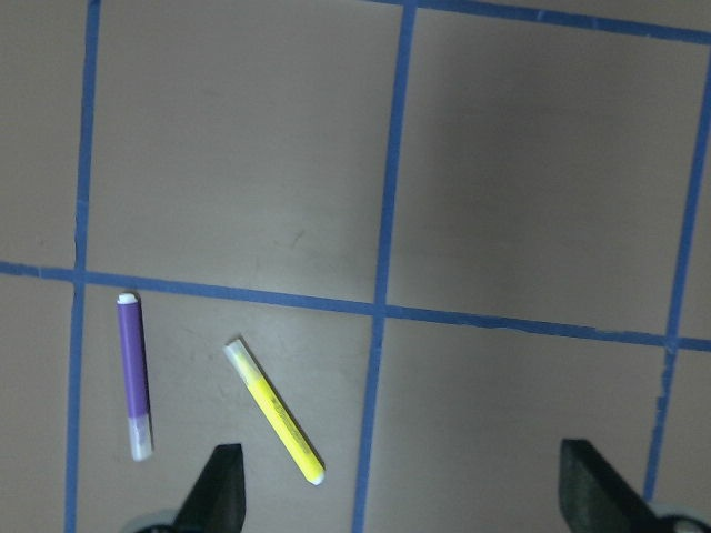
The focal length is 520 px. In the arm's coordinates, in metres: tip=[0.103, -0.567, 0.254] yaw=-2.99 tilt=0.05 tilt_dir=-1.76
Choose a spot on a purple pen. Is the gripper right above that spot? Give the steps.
Purple pen: pixel (127, 305)
Spot straight below the gripper: (371, 316)
Gap right in the image: about -0.194 m
Gap up in the image: about 0.014 m
Image right, in the arm's axes = (cos(yaw), sin(yaw)) = (cos(-2.99), sin(-2.99)) = (-0.989, -0.151)
Image up, in the arm's axes = (-sin(yaw), cos(yaw)) = (0.151, -0.989)
Move = gap right * image right + gap up * image up = -0.194 * (-0.989, -0.151) + 0.014 * (0.151, -0.989) = (0.194, 0.015) m
Target = tip + move = (0.103, -0.567) + (0.194, 0.015) = (0.297, -0.552) m
Length of the move = sqrt(0.194^2 + 0.015^2) = 0.195 m
Lined up (within 0.02 m)? 0.195 >= 0.02, so no
